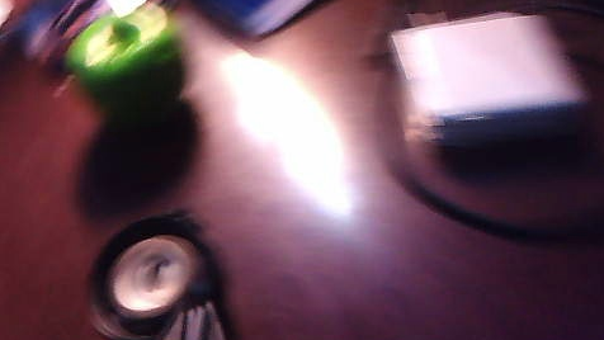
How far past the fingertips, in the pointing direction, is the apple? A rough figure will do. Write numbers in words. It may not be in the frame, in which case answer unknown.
ten inches
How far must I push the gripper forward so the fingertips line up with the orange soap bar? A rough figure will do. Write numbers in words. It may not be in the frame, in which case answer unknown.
unknown
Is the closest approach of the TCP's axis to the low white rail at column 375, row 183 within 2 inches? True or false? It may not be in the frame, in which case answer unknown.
unknown
